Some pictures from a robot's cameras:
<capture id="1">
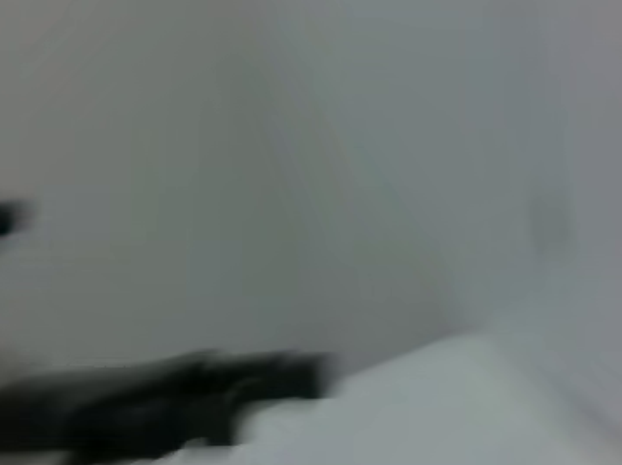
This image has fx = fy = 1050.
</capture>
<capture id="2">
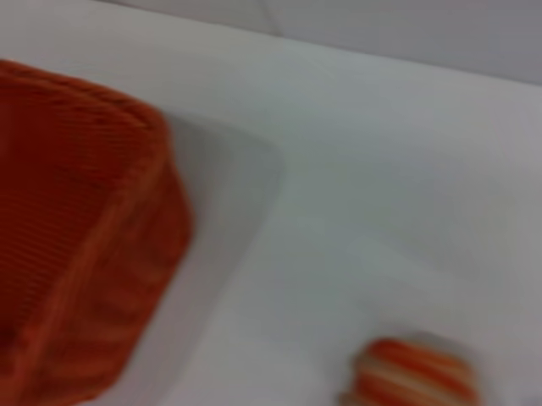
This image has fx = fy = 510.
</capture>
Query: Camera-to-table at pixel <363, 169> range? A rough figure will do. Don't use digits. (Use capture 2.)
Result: Forty-three centimetres
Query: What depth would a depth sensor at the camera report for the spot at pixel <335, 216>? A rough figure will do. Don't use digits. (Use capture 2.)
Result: Forty-two centimetres
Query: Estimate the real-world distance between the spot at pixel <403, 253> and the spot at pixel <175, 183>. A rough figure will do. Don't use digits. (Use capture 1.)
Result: Eighteen centimetres
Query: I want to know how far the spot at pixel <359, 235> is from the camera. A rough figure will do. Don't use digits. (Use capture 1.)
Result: Eighty-one centimetres
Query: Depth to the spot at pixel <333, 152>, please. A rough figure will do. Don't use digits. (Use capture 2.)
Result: Forty-five centimetres
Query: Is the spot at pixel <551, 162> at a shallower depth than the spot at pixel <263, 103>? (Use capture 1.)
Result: Yes
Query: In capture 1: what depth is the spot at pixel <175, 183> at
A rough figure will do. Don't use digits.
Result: Seventy-eight centimetres
